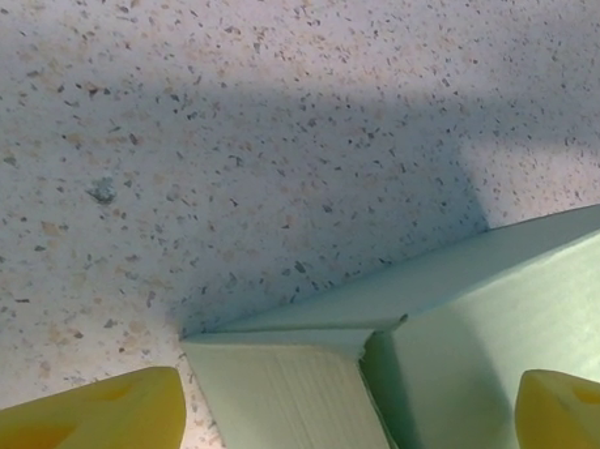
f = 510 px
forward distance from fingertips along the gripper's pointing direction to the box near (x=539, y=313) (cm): 1.9
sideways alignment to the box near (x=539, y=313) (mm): 40 to the right
